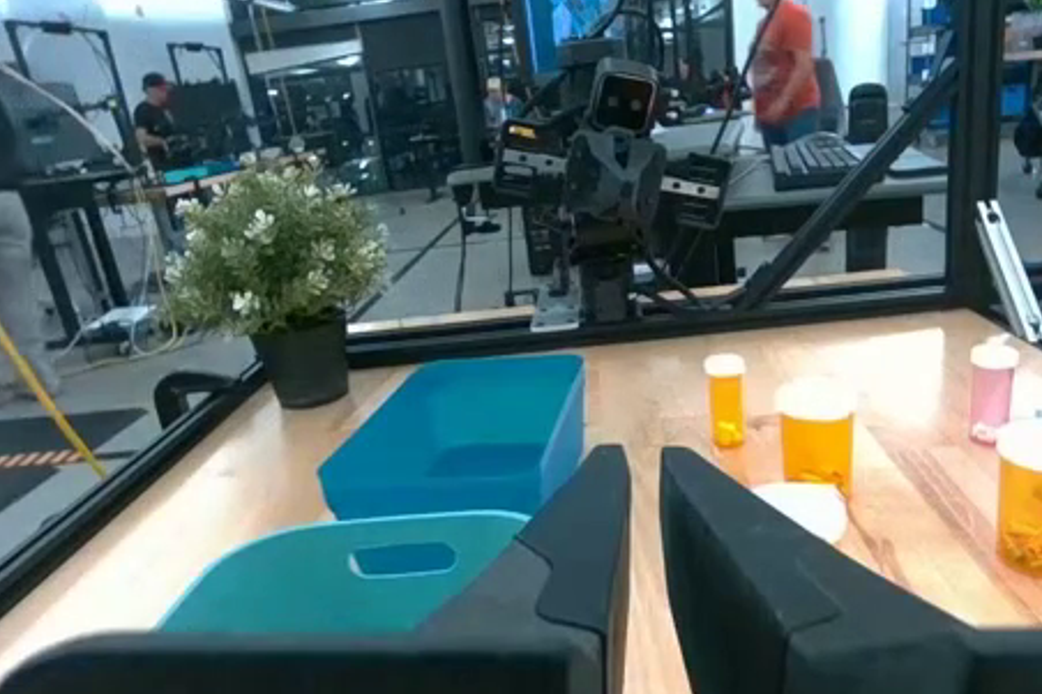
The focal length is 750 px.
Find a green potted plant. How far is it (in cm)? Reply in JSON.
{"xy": [282, 263], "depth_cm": 61.4}
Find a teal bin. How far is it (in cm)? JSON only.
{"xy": [287, 586], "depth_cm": 32.2}
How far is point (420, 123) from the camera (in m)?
4.579
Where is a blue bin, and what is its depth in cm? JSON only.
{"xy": [466, 446], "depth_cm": 56.7}
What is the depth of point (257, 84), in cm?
432.2
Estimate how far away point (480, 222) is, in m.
1.283
